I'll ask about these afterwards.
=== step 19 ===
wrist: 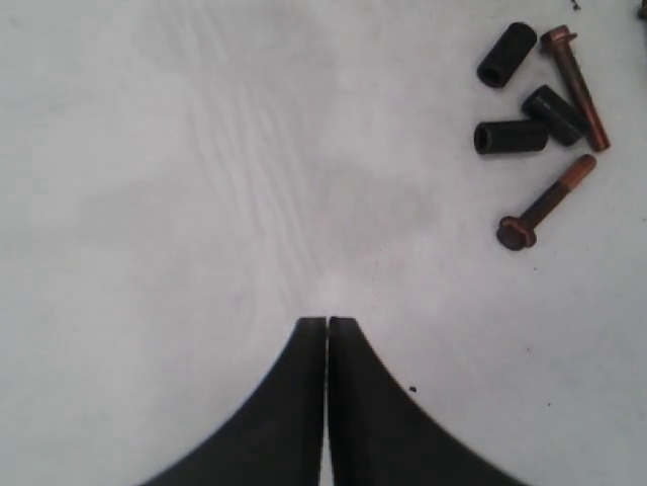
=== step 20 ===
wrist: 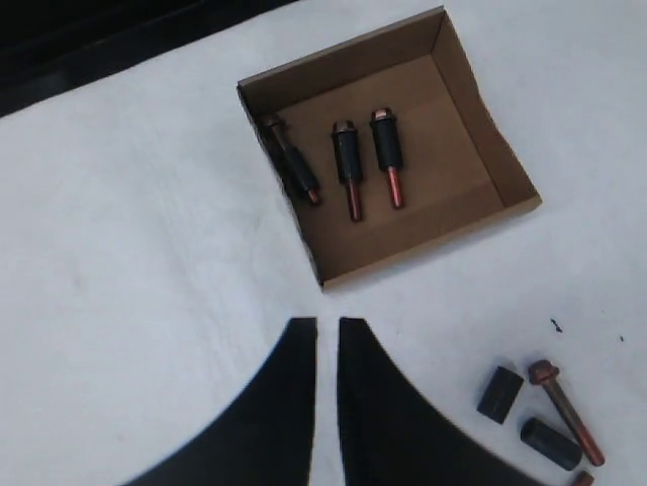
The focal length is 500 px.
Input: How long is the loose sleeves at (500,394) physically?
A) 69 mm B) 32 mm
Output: B
